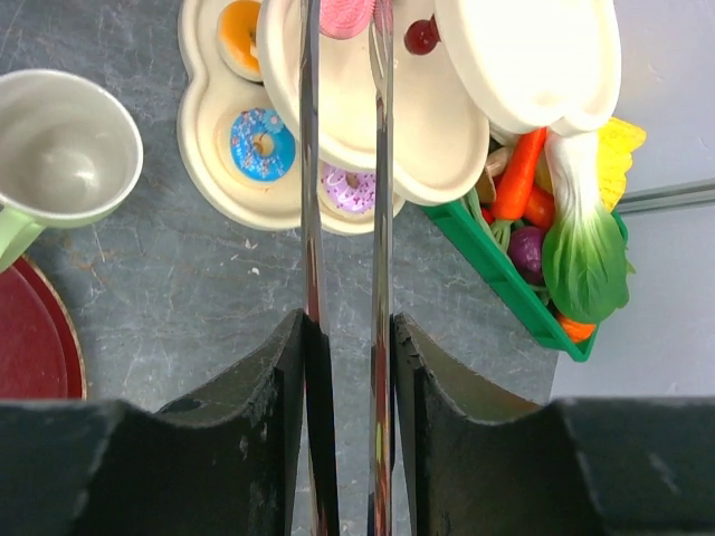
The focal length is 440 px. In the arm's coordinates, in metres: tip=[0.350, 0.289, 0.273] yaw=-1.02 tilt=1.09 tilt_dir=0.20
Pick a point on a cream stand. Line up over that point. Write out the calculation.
Cream stand: at (217, 95)
Where the gripper would land: (177, 318)
Offset right in the image ≈ 0.022 m
Offset up in the image ≈ 0.193 m
Image right, in the arm's axes = (cos(yaw), sin(yaw)) = (cos(-1.02), sin(-1.02)) = (0.523, -0.852)
Image up, in the arm's axes = (-sin(yaw), cos(yaw)) = (0.852, 0.523)
Move = offset right · image right + offset up · image up = 0.022 · (0.523, -0.852) + 0.193 · (0.852, 0.523) = (0.176, 0.082) m
Target = tip + move = (0.350, 0.289) + (0.176, 0.082) = (0.526, 0.371) m
Distance to move = √(0.176² + 0.082²) = 0.194 m
Lined up before moving (within 0.02 m)? 0.194 ≥ 0.02, so no
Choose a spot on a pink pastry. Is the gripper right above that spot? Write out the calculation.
Pink pastry: at (343, 17)
Where the gripper would land: (177, 318)
Offset right in the image ≈ 0.030 m
Offset up in the image ≈ 0.154 m
Image right, in the arm's axes = (cos(yaw), sin(yaw)) = (cos(-1.02), sin(-1.02)) = (0.523, -0.852)
Image up, in the arm's axes = (-sin(yaw), cos(yaw)) = (0.852, 0.523)
Move = offset right · image right + offset up · image up = 0.030 · (0.523, -0.852) + 0.154 · (0.852, 0.523) = (0.147, 0.055) m
Target = tip + move = (0.350, 0.289) + (0.147, 0.055) = (0.497, 0.344) m
Distance to move = √(0.147² + 0.055²) = 0.157 m
Lined up (within 0.02 m)? 0.157 ≥ 0.02, so no
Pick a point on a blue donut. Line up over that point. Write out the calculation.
Blue donut: at (259, 122)
Where the gripper would land: (177, 318)
Offset right in the image ≈ 0.051 m
Offset up in the image ≈ 0.166 m
Image right, in the arm's axes = (cos(yaw), sin(yaw)) = (cos(-1.02), sin(-1.02)) = (0.523, -0.852)
Image up, in the arm's axes = (-sin(yaw), cos(yaw)) = (0.852, 0.523)
Move = offset right · image right + offset up · image up = 0.051 · (0.523, -0.852) + 0.166 · (0.852, 0.523) = (0.168, 0.043) m
Target = tip + move = (0.350, 0.289) + (0.168, 0.043) = (0.518, 0.332) m
Distance to move = √(0.168² + 0.043²) = 0.173 m
Lined up before moving (within 0.02 m)? 0.173 ≥ 0.02, so no
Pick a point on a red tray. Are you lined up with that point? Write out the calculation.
Red tray: at (40, 354)
Where the gripper would land: (177, 318)
Offset right in the image ≈ -0.092 m
Offset up in the image ≈ -0.024 m
Image right, in the arm's axes = (cos(yaw), sin(yaw)) = (cos(-1.02), sin(-1.02)) = (0.523, -0.852)
Image up, in the arm's axes = (-sin(yaw), cos(yaw)) = (0.852, 0.523)
Move = offset right · image right + offset up · image up = -0.092 · (0.523, -0.852) + (-0.024) · (0.852, 0.523) = (-0.069, 0.066) m
Target = tip + move = (0.350, 0.289) + (-0.069, 0.066) = (0.281, 0.355) m
Distance to move = √((-0.069)² + 0.066²) = 0.095 m
Lined up (within 0.02 m)? 0.095 ≥ 0.02, so no
